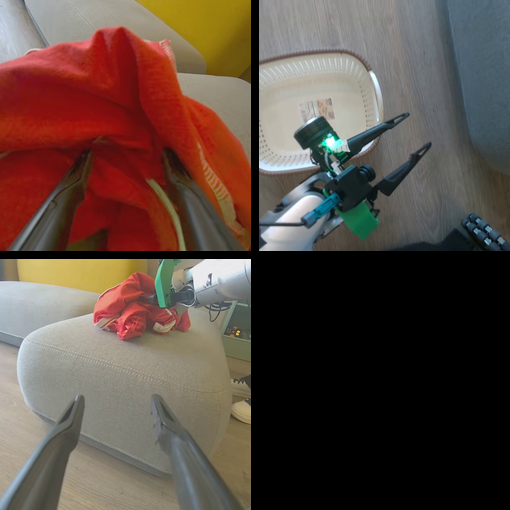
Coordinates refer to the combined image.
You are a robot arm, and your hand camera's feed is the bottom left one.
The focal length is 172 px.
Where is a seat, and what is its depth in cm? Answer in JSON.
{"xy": [123, 370], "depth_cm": 37.1}
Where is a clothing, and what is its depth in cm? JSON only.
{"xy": [137, 311], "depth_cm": 39.8}
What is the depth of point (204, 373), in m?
0.357
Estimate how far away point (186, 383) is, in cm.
34.0
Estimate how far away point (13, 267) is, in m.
1.450
